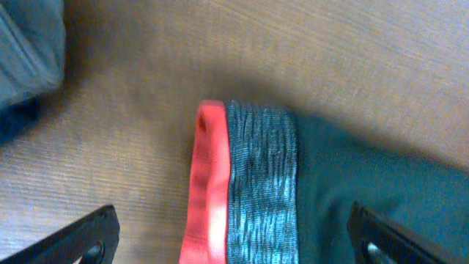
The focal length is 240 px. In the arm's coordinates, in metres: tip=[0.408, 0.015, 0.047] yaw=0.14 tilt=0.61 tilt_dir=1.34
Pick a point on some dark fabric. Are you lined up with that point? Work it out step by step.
Dark fabric: pixel (262, 235)
Spot straight below the gripper: (225, 208)
Error right in the image ≈ 0.019 m
Error up in the image ≈ -0.014 m
Image right, in the arm's axes = (cos(yaw), sin(yaw)) = (cos(0.14), sin(0.14)) = (0.990, 0.140)
Image up, in the arm's axes = (-sin(yaw), cos(yaw)) = (-0.140, 0.990)
Move = error right · image right + error up · image up = 0.019 · (0.990, 0.140) + (-0.014) · (-0.140, 0.990) = (0.021, -0.011) m
New position = tip + move = (0.408, 0.015) + (0.021, -0.011) = (0.429, 0.004) m
Distance to move = √(0.021² + (-0.011)²) = 0.024 m
Lined up (within 0.02 m)? 0.024 ≥ 0.02, so no
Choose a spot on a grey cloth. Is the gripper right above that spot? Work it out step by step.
Grey cloth: pixel (31, 19)
Spot straight below the gripper: (225, 208)
Error right in the image ≈ -0.081 m
Error up in the image ≈ 0.076 m
Image right, in the arm's axes = (cos(yaw), sin(yaw)) = (cos(0.14), sin(0.14)) = (0.990, 0.140)
Image up, in the arm's axes = (-sin(yaw), cos(yaw)) = (-0.140, 0.990)
Move = error right · image right + error up · image up = -0.081 · (0.990, 0.140) + 0.076 · (-0.140, 0.990) = (-0.091, 0.064) m
New position = tip + move = (0.408, 0.015) + (-0.091, 0.064) = (0.317, 0.079) m
Distance to move = √((-0.091)² + 0.064²) = 0.111 m
Lined up (within 0.02 m)? 0.111 ≥ 0.02, so no
